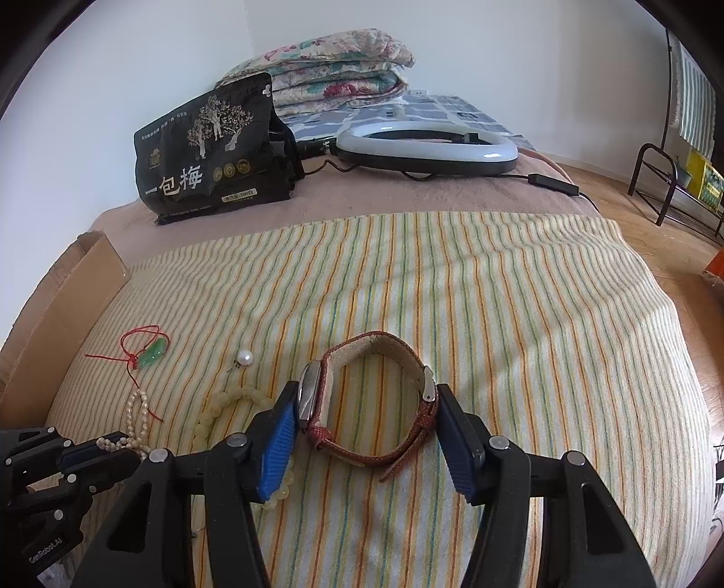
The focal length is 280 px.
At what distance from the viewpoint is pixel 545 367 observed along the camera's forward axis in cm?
11.8

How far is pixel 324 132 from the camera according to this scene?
21.70 inches

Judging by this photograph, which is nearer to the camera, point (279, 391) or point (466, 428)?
point (466, 428)

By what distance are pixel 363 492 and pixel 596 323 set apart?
0.16 m

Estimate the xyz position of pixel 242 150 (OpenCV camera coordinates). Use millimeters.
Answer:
(-128, -173, 236)

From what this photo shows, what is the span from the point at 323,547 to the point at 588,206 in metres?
0.38

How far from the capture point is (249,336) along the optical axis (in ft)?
0.50

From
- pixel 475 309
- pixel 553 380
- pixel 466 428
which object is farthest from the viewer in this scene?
pixel 475 309

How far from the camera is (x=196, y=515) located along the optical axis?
89 mm

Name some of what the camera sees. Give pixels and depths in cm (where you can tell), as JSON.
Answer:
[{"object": "ring light", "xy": [426, 149]}, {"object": "red strap", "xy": [376, 398], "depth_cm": 12.3}]

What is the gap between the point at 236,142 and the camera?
23.2 cm

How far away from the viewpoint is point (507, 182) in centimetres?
25.6

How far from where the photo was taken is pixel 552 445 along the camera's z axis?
94 millimetres

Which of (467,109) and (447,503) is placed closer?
(447,503)

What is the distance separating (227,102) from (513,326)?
0.34 m

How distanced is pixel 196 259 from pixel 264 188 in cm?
10.9

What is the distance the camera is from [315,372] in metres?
0.12

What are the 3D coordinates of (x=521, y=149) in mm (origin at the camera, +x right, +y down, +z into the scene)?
(253, -265, 337)
